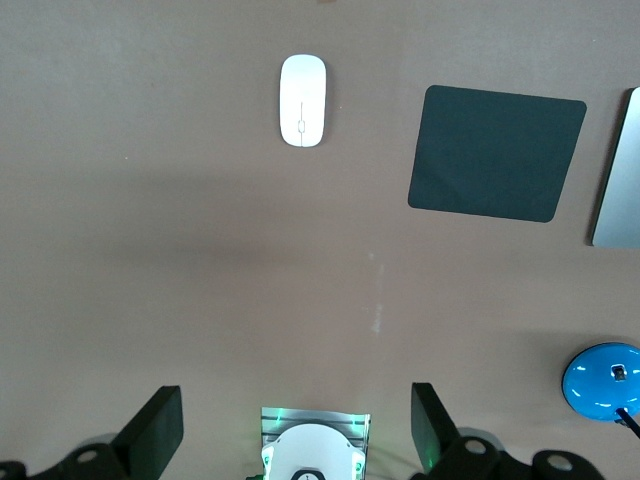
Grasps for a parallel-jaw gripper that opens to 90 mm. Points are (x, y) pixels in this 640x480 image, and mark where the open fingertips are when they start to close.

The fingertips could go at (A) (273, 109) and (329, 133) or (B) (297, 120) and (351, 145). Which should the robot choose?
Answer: A

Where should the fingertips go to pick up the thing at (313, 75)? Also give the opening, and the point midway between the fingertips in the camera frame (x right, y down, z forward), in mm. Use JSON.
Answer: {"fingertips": [[274, 101], [332, 103]], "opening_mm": 77, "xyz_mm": [-26, -185, 504]}

